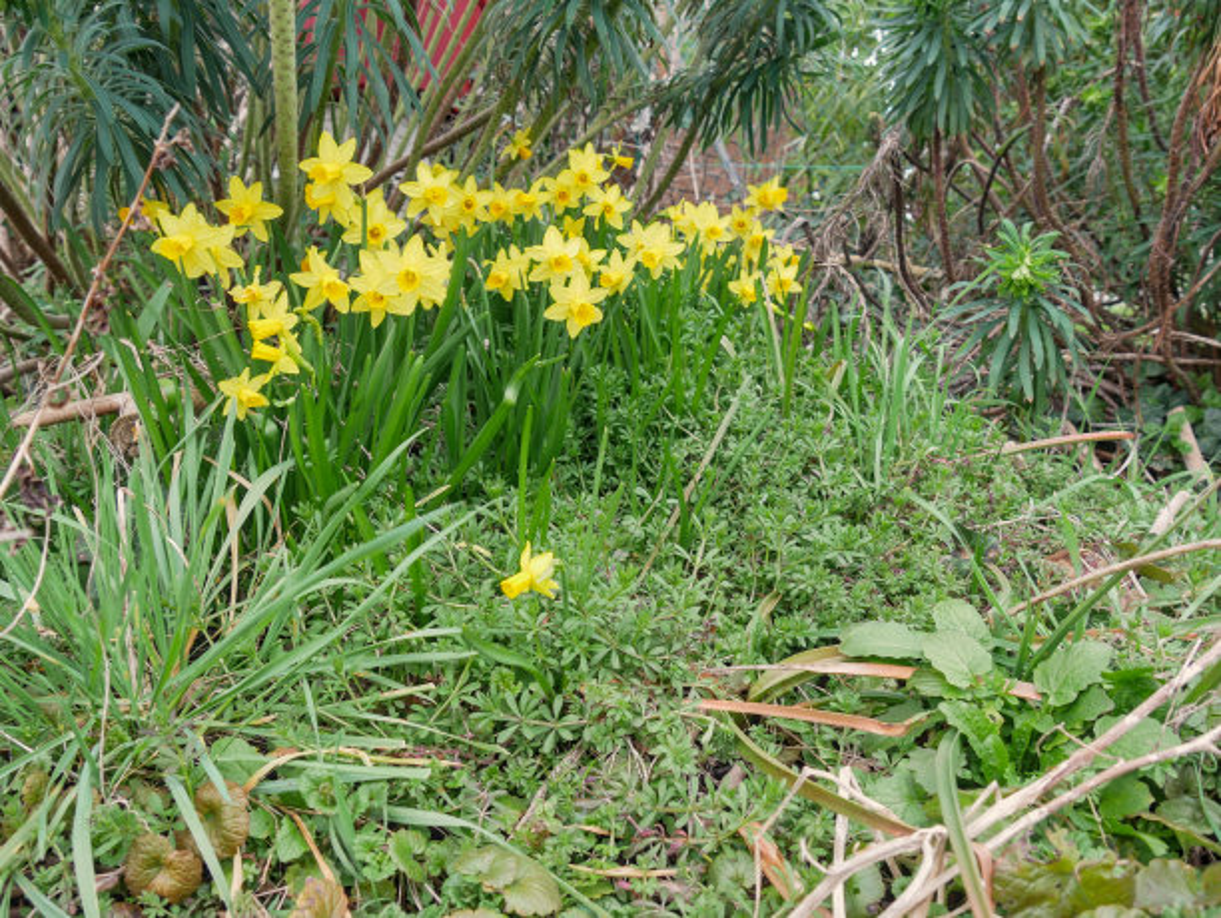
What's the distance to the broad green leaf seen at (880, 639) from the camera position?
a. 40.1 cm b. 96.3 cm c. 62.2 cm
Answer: b
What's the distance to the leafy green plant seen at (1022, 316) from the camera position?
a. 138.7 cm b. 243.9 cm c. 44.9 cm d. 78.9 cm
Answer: a
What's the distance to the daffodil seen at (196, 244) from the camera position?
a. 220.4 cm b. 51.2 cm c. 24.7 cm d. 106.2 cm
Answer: d
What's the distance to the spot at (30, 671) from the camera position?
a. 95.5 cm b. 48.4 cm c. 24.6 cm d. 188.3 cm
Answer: a
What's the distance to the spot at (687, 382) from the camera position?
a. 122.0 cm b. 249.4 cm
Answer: a
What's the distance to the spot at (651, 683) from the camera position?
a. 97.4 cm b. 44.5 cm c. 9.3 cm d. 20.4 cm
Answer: a
